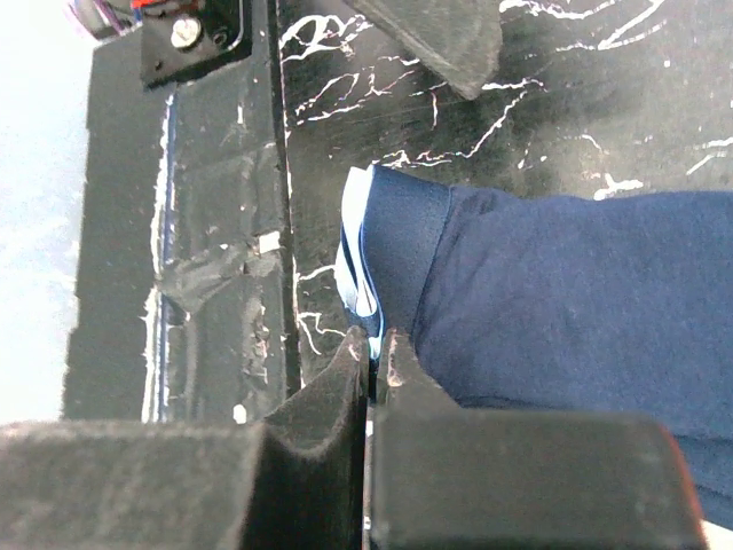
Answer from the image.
Q1. Range to the surface at [727, 65]?
A1. 17.0 cm

Q2. Hey, which is nearer the camera, the surface at [234, 393] or the surface at [65, 217]?
A2. The surface at [234, 393]

Q3. Find the real distance, not the image one, between the surface at [723, 398] and the surface at [65, 217].
A3. 31.6 cm

